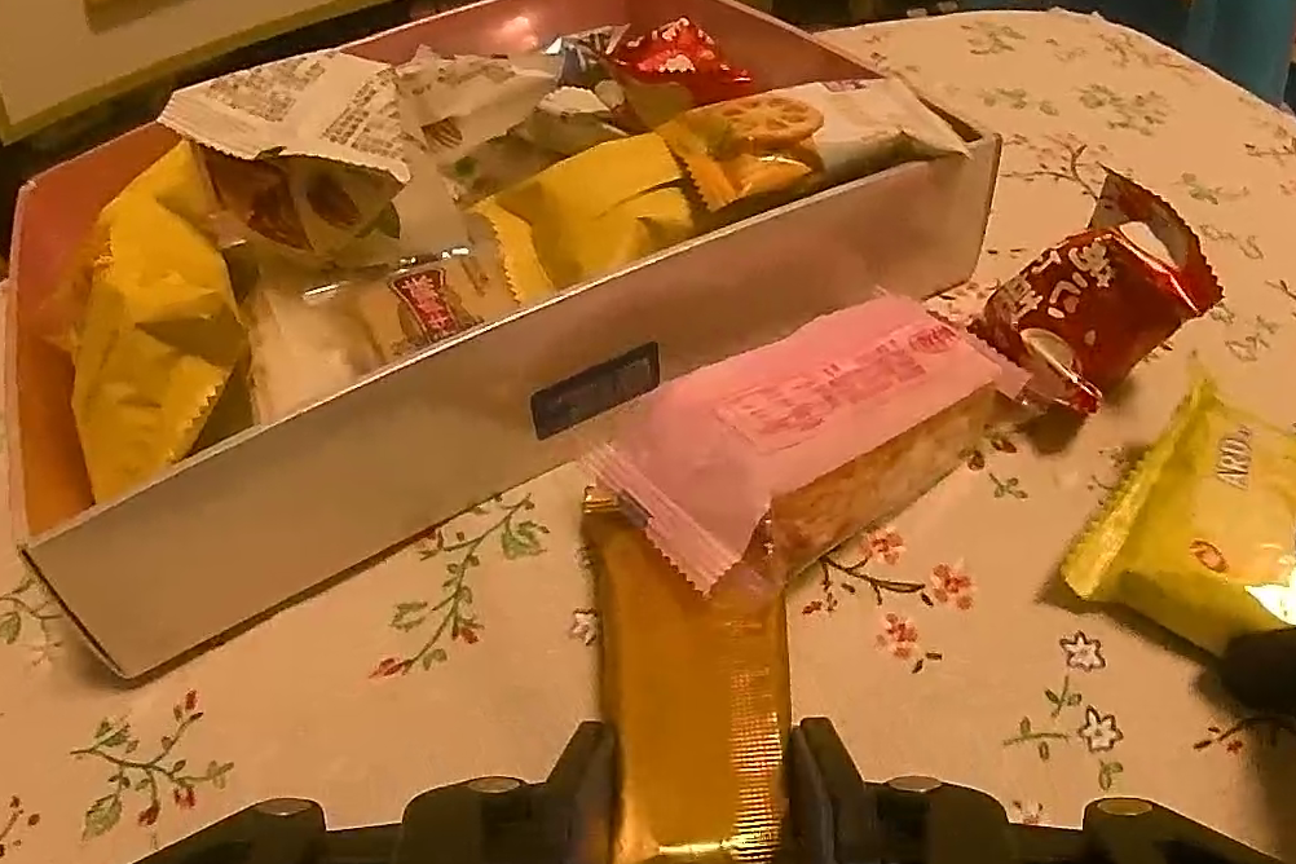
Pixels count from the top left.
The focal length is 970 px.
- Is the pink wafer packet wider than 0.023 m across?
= yes
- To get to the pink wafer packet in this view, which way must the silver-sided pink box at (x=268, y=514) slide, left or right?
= right
